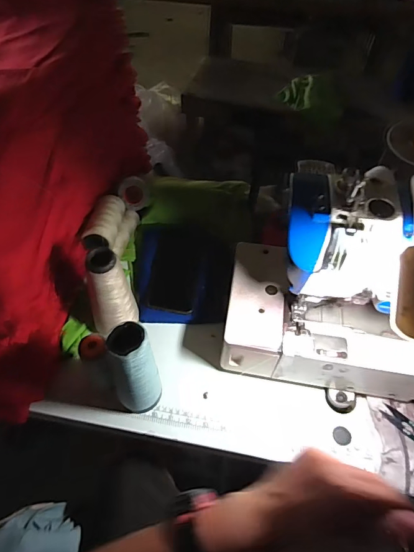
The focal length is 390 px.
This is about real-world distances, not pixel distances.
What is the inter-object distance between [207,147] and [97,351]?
5.602 ft

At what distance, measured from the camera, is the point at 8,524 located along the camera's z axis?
605 mm

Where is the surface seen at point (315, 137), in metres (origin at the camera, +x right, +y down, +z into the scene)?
(0.507, -0.659, 1.901)

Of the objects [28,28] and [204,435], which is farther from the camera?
[28,28]

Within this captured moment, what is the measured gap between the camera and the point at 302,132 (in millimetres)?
1910

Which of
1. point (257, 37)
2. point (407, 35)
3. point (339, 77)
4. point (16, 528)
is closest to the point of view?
point (16, 528)

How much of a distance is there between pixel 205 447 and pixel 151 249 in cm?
34.2

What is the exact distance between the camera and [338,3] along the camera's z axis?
1648mm

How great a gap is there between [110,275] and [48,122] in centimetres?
22.9

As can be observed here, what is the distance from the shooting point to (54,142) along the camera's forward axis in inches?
21.27

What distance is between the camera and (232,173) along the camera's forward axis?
2.094m

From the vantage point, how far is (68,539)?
23.43 inches

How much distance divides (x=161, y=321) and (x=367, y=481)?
15.51 inches

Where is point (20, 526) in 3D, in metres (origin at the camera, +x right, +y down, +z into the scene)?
(-0.296, 0.396, 0.599)

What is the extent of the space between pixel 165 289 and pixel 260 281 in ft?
0.534

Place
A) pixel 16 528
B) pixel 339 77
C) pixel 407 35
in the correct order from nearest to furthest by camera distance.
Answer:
pixel 16 528
pixel 407 35
pixel 339 77

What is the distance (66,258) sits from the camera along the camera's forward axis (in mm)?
617

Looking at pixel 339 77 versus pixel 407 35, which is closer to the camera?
pixel 407 35

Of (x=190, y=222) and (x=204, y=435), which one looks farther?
(x=190, y=222)

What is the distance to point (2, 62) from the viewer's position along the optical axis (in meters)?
0.547

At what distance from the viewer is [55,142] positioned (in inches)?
21.36

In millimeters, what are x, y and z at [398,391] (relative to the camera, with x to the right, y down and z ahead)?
(265, 161, 570)

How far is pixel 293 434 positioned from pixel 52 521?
0.430 m
